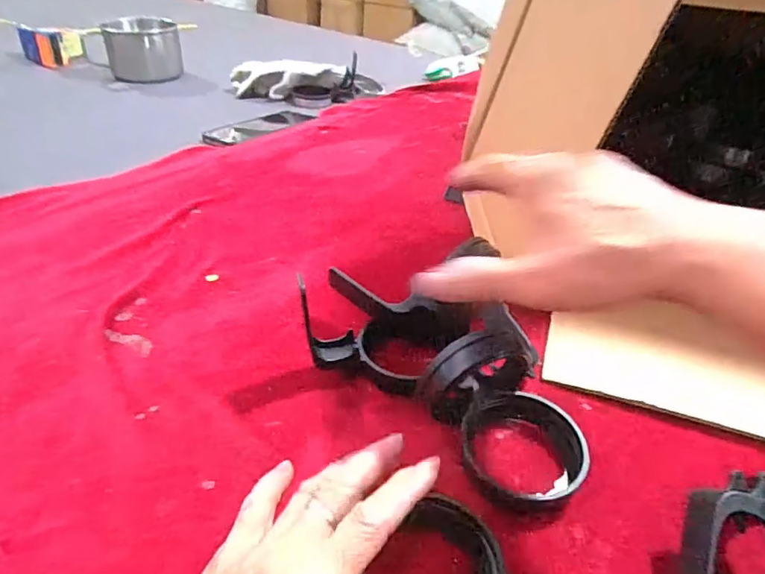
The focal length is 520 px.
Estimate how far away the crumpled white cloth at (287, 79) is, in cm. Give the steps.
Edges: (230, 79), (342, 79)
Real size ~ 19.8 cm
Size in pixels = 342 - 230 = 112 px
Distance = focal length * real size / size in pixels = 520 * 19.8 / 112 = 91.9 cm
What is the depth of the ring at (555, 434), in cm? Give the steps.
Edges: (461, 451), (590, 451)
Real size ~ 7.8 cm
Size in pixels = 590 - 461 = 129 px
Distance = focal length * real size / size in pixels = 520 * 7.8 / 129 = 31.4 cm
